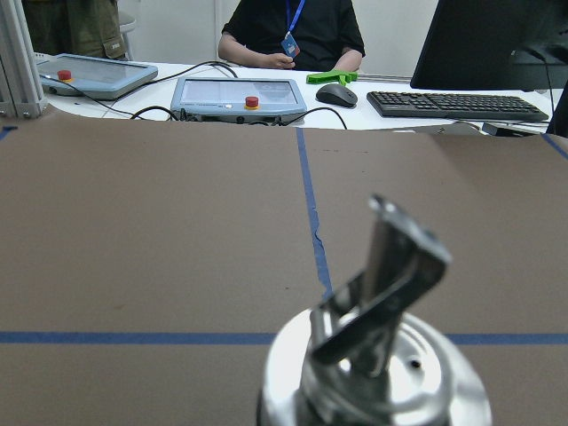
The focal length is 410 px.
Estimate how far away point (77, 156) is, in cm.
50.8
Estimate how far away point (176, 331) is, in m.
0.30
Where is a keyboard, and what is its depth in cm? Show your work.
Position in the image: (391, 104)
Edge pixels: (372, 103), (537, 109)
Size in the image = √((537 − 372)² + (109 − 103)²) = 165 px
Physical size ≈ 43.6 cm
Depth = focal length × physical size / size in the image = 410 × 43.6 / 165 = 108.3 cm
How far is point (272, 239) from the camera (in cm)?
40.3
